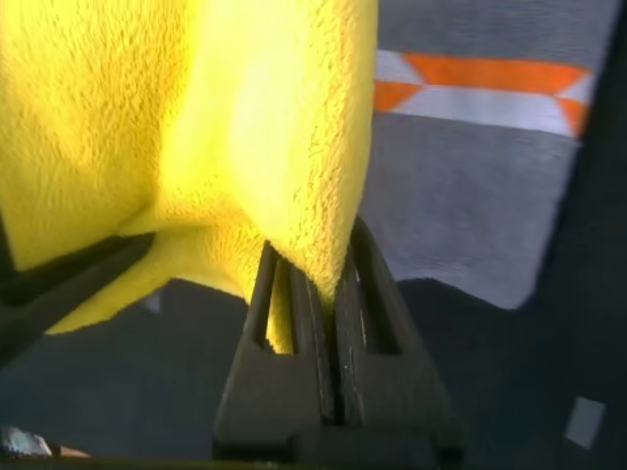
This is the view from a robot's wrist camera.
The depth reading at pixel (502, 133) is 0.257 m.
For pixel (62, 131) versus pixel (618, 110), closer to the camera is pixel (62, 131).
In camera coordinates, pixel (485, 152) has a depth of 0.260 m.
